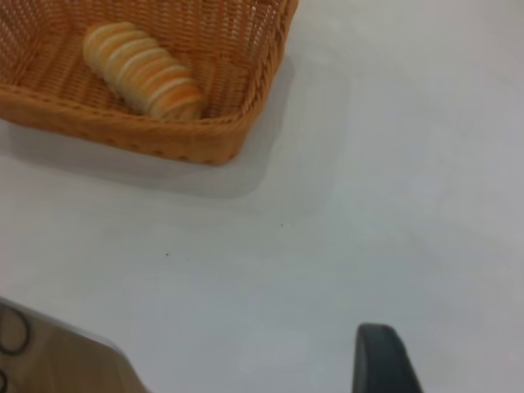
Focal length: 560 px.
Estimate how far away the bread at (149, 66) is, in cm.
51.7
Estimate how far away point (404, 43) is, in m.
0.607
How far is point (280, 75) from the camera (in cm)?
57.9
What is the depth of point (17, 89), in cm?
44.5
